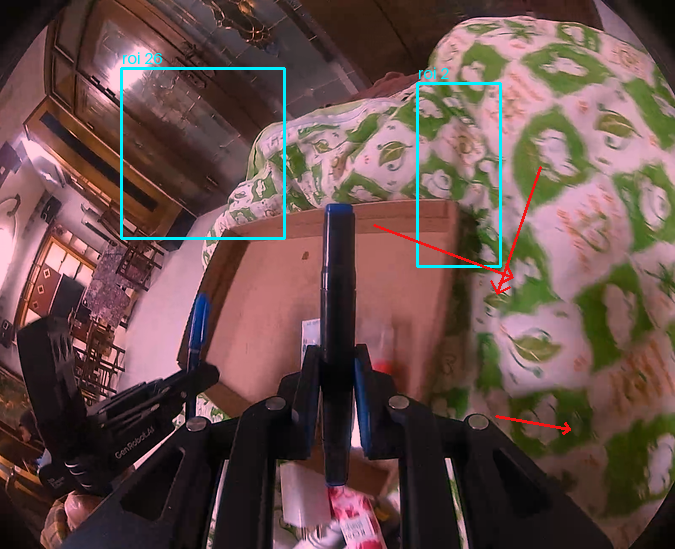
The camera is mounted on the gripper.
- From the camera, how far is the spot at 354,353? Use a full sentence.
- The spot at 354,353 has a depth from the camera of 11cm.
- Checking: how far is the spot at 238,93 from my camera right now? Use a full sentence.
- The spot at 238,93 has a depth from the camera of 98cm.
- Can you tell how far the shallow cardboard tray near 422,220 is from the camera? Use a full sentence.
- In camera coordinates, the shallow cardboard tray near 422,220 has a depth of 20cm.
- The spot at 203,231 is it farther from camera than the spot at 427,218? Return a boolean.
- True
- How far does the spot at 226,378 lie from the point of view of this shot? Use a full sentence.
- From the viewpoint of this photo, the spot at 226,378 is 27cm away.
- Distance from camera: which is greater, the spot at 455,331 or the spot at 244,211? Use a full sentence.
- For the spot at 455,331 versus the spot at 244,211, the deeper object is the spot at 244,211.
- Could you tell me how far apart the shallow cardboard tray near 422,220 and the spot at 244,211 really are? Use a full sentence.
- distance from the shallow cardboard tray near 422,220 to the spot at 244,211 is roughly 25cm
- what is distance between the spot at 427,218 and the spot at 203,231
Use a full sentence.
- The straight-line distance between the spot at 427,218 and the spot at 203,231 is 236cm.
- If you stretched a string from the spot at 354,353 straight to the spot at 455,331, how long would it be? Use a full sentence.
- The actual distance between the spot at 354,353 and the spot at 455,331 is close to 10cm.
